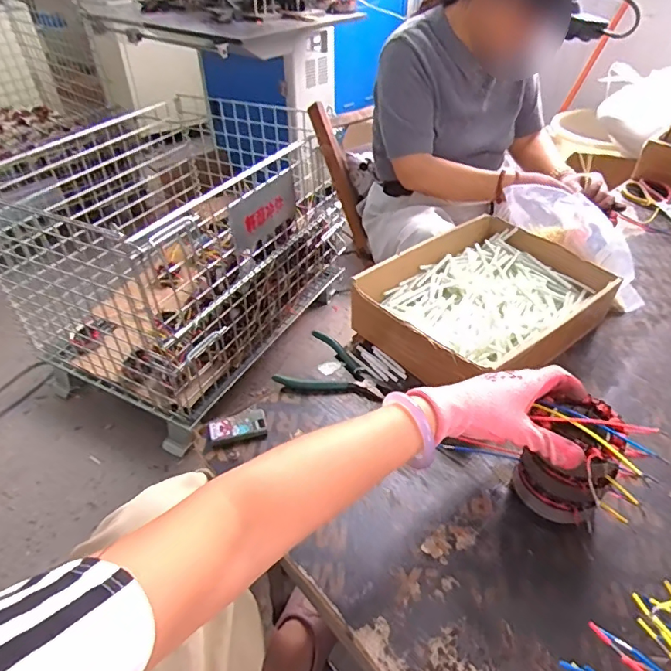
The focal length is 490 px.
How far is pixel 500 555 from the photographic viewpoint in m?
0.484

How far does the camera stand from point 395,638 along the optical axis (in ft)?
1.406

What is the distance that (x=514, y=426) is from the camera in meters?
0.437

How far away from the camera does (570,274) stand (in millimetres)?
758

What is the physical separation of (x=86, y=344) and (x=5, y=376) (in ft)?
1.284

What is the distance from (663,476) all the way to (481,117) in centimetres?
78.6

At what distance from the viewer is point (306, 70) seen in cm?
180.6

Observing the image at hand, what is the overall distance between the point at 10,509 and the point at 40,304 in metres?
0.532

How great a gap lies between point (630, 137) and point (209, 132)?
1.318 metres

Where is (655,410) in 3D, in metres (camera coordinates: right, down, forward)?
(0.406, 0.095, 0.624)

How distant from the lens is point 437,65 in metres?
0.971

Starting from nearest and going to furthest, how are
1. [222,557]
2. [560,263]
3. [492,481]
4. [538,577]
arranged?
[222,557] → [538,577] → [492,481] → [560,263]

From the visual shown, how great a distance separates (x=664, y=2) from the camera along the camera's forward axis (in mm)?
1563

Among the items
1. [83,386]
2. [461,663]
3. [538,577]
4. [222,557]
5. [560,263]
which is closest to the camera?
[222,557]

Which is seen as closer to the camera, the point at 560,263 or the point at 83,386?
the point at 560,263

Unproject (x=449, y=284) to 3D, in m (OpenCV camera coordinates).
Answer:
(0.171, -0.076, 0.734)

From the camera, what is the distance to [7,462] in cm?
123.9

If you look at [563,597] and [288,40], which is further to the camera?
[288,40]

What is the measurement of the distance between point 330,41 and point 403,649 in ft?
6.245

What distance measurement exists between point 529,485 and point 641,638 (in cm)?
15.1

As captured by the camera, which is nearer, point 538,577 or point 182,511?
point 182,511

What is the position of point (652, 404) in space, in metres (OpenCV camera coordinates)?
(0.408, 0.089, 0.632)

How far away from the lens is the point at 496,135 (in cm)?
107.6
